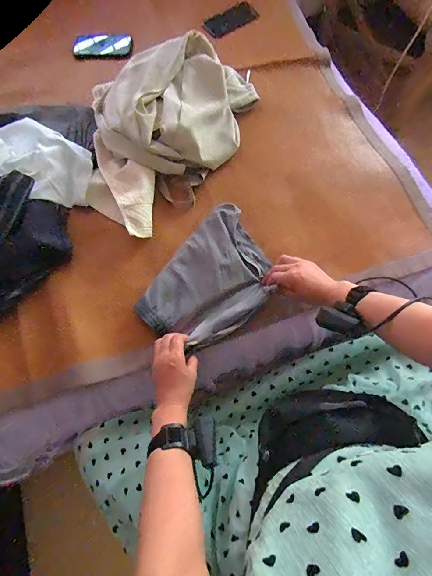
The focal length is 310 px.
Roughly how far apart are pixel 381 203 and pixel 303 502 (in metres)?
0.642

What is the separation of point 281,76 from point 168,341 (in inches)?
29.35

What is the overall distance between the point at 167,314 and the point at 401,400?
43.9cm

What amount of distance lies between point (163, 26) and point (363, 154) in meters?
0.782

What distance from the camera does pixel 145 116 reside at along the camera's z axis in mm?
649

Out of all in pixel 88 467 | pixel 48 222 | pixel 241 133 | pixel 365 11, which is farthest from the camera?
pixel 365 11

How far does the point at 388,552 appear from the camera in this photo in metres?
0.210

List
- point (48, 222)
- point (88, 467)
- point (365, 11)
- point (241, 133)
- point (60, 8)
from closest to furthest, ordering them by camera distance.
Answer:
1. point (88, 467)
2. point (48, 222)
3. point (241, 133)
4. point (60, 8)
5. point (365, 11)

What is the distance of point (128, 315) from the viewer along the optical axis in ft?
2.074

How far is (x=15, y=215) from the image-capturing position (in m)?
0.650

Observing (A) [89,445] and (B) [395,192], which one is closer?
(A) [89,445]

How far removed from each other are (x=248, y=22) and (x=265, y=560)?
1217 millimetres

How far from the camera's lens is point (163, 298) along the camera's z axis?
0.619 m

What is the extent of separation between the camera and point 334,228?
68.1cm

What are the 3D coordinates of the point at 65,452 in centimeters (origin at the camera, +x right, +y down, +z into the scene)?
(-29.9, 32.5, 61.8)

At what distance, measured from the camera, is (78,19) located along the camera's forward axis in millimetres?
964

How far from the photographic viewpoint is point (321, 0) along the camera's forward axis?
4.641ft

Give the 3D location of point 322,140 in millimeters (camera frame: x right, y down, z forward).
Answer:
(262, -364, 767)

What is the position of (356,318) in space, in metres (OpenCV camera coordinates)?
(0.218, 0.047, 0.484)

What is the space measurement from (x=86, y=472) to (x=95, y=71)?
1.022 m

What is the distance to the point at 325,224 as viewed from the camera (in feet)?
2.251

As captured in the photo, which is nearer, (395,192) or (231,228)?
(231,228)

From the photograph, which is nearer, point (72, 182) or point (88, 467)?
point (88, 467)
